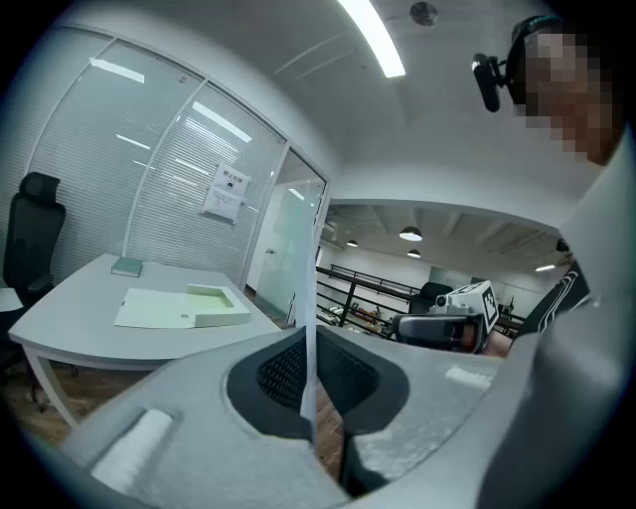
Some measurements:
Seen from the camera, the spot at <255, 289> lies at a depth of 293 cm.
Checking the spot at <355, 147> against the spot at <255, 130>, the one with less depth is the spot at <255, 130>.
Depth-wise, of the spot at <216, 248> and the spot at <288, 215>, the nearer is the spot at <216, 248>.
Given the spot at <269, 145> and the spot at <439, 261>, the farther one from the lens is the spot at <439, 261>.
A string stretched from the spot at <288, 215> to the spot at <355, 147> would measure 177 cm.
